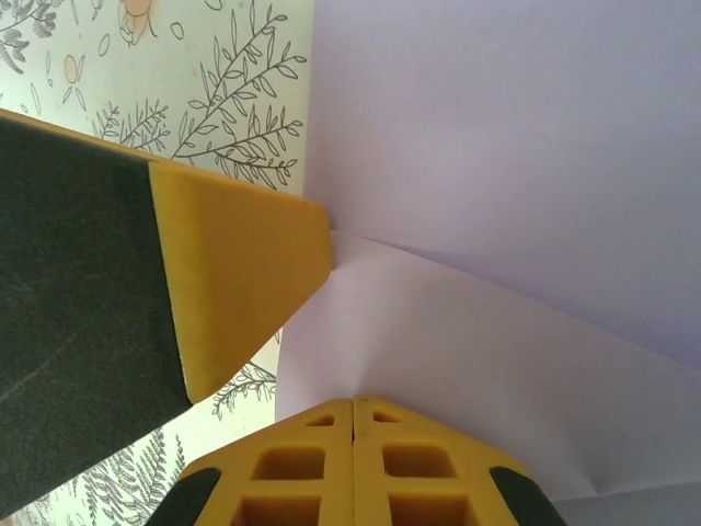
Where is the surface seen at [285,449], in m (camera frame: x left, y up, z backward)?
(0.011, -0.031, -0.072)

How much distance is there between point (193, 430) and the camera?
138mm

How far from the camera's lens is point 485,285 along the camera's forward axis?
7.3cm

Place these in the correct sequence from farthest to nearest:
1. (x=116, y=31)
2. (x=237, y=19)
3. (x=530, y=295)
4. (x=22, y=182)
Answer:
(x=116, y=31), (x=237, y=19), (x=530, y=295), (x=22, y=182)

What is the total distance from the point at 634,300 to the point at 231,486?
0.063 meters

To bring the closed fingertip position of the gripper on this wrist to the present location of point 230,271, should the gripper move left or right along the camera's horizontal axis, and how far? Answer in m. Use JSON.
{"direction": "left", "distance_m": 0.018}

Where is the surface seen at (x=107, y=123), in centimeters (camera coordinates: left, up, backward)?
(8.0, 4.5, -14.0)

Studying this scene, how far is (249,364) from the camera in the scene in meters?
0.115

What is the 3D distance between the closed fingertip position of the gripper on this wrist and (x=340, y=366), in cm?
1.2

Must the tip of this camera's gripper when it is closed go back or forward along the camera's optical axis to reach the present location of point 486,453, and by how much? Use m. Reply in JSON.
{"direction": "back", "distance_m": 0.026}

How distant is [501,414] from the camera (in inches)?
2.96

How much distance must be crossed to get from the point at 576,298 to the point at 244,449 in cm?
5.7

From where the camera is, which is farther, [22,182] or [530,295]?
[530,295]

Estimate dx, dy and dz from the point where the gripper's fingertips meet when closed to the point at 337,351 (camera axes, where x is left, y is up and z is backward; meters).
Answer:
(0.004, 0.014, -0.002)

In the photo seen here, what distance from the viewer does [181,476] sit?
0.206ft

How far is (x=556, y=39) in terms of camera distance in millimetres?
61

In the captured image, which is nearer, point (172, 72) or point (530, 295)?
point (530, 295)

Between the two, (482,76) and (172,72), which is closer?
(482,76)

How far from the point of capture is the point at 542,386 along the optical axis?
70 millimetres

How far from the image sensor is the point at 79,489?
0.212 metres

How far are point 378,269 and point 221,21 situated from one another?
0.231 ft

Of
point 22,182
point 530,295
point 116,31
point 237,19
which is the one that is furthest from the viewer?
point 116,31

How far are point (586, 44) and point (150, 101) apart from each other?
0.112 meters

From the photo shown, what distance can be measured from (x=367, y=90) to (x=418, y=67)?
1.1 centimetres

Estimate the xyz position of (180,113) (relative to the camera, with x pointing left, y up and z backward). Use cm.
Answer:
(4.6, 4.0, -11.6)

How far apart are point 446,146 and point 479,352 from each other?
0.036 m

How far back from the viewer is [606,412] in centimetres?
6.5
